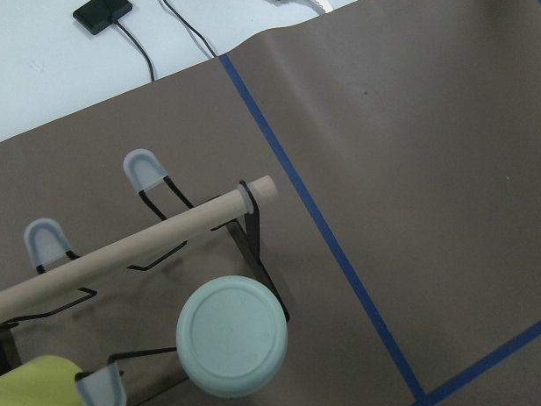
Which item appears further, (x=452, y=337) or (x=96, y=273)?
(x=452, y=337)

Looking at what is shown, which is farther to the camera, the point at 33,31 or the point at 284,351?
the point at 33,31

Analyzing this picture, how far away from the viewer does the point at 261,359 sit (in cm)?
20.9

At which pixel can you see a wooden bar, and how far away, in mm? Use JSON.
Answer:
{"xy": [135, 240], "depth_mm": 203}

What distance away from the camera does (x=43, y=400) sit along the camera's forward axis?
22.3 centimetres

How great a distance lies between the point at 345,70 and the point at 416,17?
119 millimetres

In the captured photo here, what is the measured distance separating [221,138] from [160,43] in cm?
25.3

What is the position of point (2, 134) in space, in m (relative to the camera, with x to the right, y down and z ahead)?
(-0.347, -0.088, 0.528)

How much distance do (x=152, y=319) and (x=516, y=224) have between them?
14.34 inches

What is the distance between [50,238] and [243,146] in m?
0.233

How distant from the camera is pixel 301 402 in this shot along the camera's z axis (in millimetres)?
345

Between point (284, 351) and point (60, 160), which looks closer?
point (284, 351)

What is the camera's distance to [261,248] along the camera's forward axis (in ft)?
1.273

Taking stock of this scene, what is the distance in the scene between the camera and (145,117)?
43.0cm

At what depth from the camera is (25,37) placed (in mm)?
582

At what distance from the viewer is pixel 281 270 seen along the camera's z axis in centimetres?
38.2

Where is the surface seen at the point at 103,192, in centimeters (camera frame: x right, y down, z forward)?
(-16.4, -1.0, 40.2)

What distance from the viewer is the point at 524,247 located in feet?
1.307
